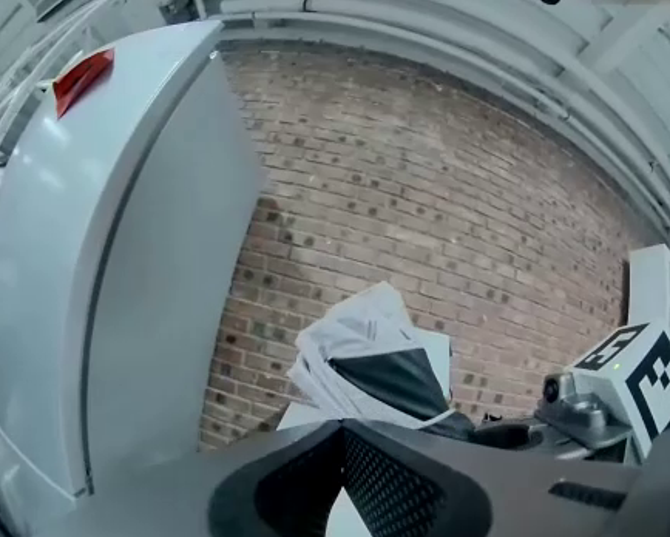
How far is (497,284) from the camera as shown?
0.85 m

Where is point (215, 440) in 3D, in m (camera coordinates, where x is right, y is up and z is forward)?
(-0.465, -0.637, 0.676)

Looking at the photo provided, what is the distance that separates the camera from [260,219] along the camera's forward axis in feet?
2.83

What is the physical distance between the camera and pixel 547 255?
2.925 ft

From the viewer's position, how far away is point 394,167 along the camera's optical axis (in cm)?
92.9

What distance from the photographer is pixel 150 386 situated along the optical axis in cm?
38.8

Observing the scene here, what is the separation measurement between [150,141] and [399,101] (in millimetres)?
1101

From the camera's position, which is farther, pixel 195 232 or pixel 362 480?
pixel 195 232

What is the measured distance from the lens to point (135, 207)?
1.011 feet

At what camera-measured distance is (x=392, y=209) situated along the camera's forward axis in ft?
2.92

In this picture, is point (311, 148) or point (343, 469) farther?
point (311, 148)

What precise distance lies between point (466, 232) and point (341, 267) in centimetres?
53.4

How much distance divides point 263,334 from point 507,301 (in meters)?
0.98

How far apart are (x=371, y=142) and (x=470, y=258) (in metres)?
0.62

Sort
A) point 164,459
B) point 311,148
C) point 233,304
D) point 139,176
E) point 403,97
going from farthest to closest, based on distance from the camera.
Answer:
point 403,97 → point 311,148 → point 233,304 → point 164,459 → point 139,176

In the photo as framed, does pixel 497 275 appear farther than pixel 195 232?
Yes

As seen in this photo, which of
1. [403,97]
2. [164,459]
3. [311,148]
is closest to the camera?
[164,459]

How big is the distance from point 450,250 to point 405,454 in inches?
36.12

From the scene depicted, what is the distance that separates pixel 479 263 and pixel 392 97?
0.87 metres

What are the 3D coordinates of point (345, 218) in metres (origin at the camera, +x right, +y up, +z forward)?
(0.037, 0.188, 0.874)

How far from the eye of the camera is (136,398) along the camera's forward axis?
34.1 centimetres

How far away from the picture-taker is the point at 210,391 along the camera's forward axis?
72.0 centimetres

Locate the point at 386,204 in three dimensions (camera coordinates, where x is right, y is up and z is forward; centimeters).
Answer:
(19.7, 25.0, 89.2)
